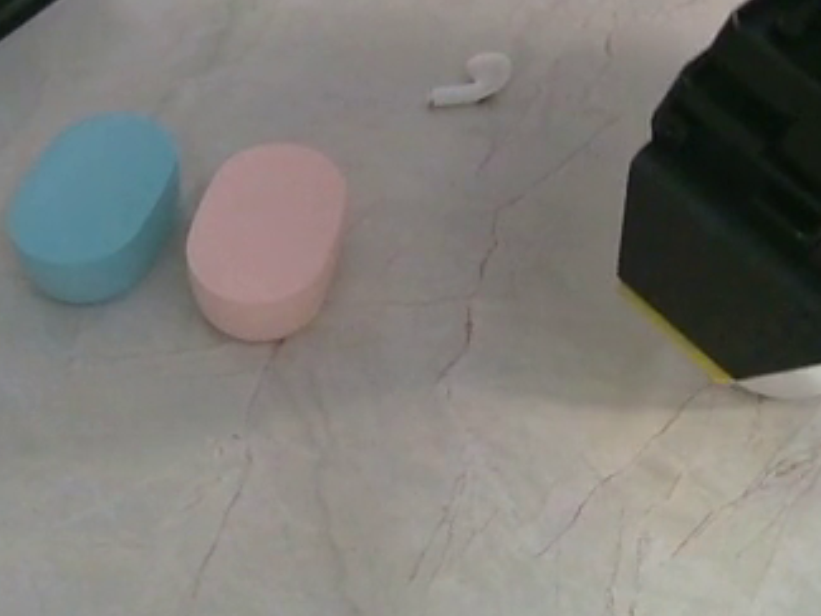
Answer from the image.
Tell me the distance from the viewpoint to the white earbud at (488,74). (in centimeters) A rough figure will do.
around 35 cm
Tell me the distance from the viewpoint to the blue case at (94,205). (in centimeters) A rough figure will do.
around 28 cm
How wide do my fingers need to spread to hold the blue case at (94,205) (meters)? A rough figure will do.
around 0.04 m
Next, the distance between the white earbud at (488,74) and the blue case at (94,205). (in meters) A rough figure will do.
around 0.15 m
